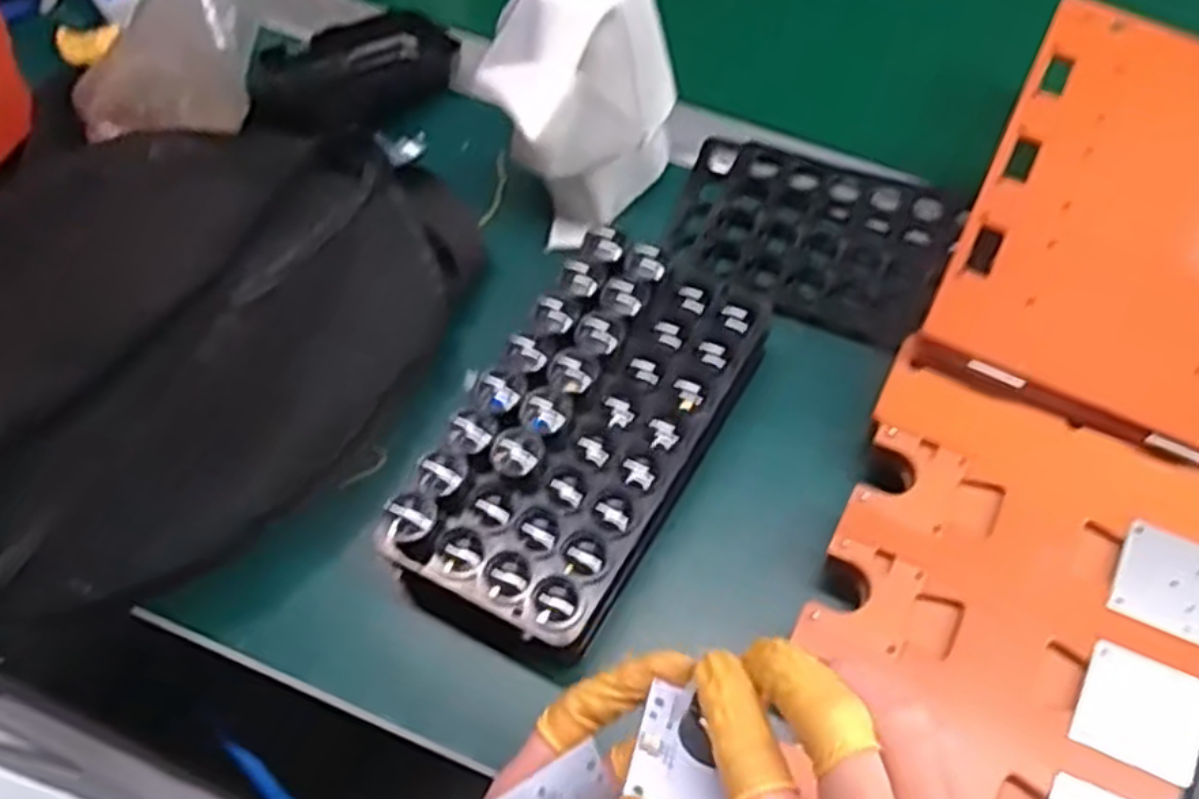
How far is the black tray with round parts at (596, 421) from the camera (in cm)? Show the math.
Edge pixels: (665, 248), (439, 616)
Physical span ≈ 20.0 cm
Span in pixels = sqrt((665 - 439)^2 + (616 - 248)^2) = 432 px
Focal length ≈ 920 px
Distance from the camera = focal length * physical span / span in pixels = 920 * 20.0 / 432 = 42.6 cm
